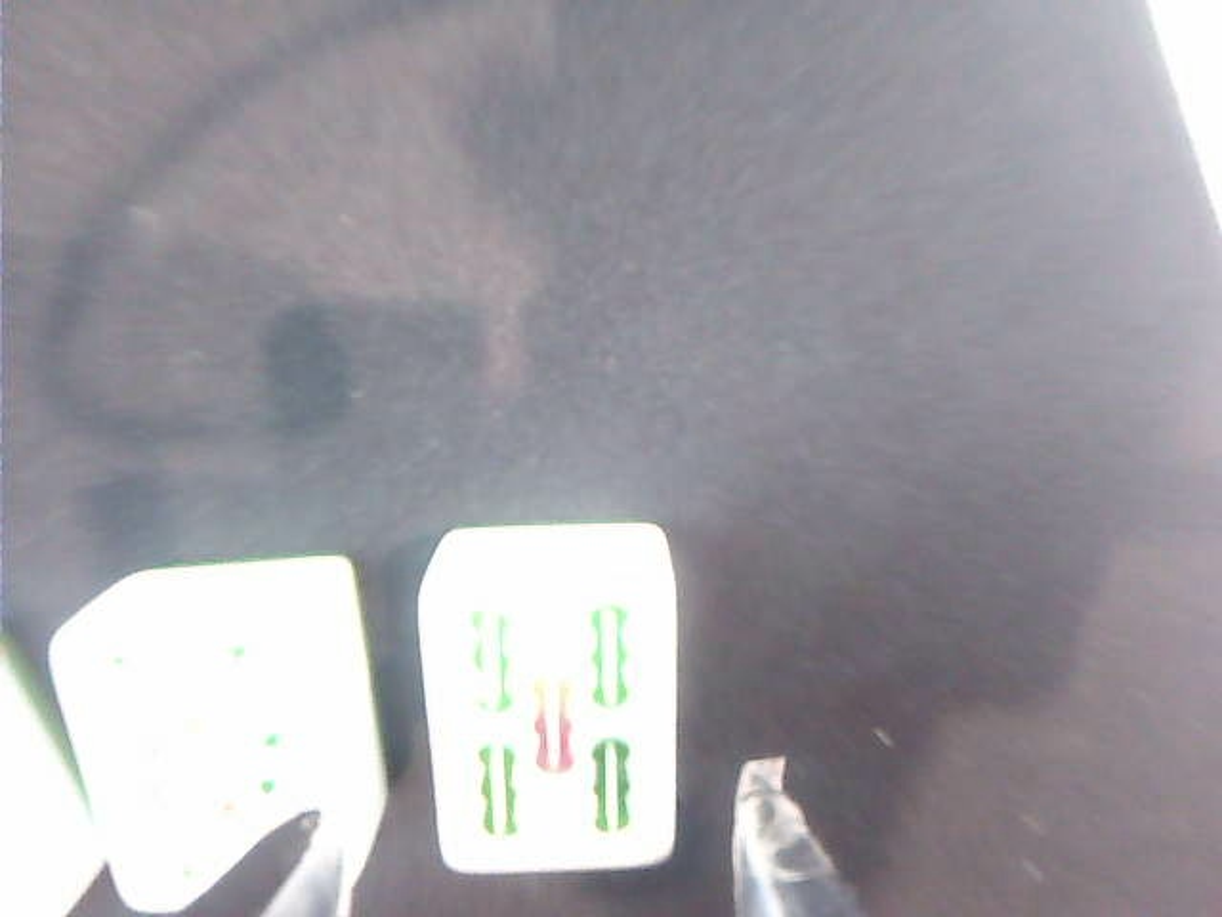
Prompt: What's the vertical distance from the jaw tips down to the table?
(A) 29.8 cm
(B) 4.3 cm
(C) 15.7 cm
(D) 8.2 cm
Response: B

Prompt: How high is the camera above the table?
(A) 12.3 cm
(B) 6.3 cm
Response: A

